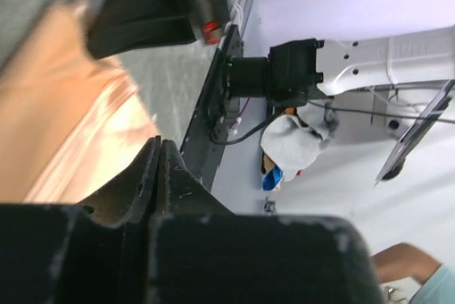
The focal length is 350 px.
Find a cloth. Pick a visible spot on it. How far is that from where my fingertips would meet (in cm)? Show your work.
Where the fingertips would meet: at (161, 146), depth ≈ 14.9 cm
Cloth: at (294, 139), depth ≈ 85.5 cm
Forward = object depth − fingertip depth = 85.5 − 14.9 = 70.6 cm
Right of the fingertips ≈ 29.9 cm
Down from the fingertips ≈ 6.5 cm
Total distance = √(forward² + right² + down²) = √(70.6² + 29.9² + 6.5²) = 76.9 cm
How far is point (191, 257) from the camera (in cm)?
3.1
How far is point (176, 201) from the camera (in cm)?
8.1
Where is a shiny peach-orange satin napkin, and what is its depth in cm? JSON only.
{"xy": [61, 122], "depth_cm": 23.1}
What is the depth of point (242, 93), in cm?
52.8
